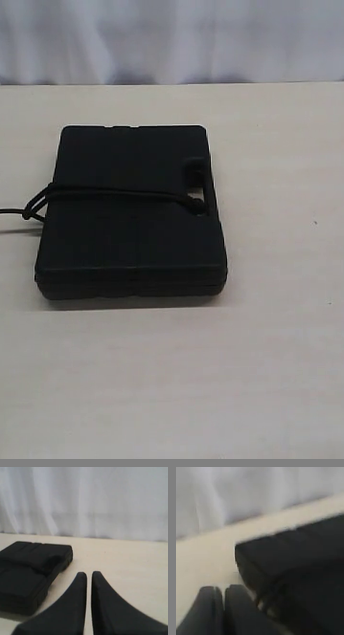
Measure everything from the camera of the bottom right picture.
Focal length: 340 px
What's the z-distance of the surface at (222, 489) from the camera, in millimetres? 691 mm
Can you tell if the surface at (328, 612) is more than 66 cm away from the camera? No
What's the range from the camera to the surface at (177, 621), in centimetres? 45.7 cm
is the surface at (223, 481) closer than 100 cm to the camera Yes
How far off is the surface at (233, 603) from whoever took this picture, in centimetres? 10.0 cm
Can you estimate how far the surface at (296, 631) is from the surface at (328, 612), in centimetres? 4.6 cm
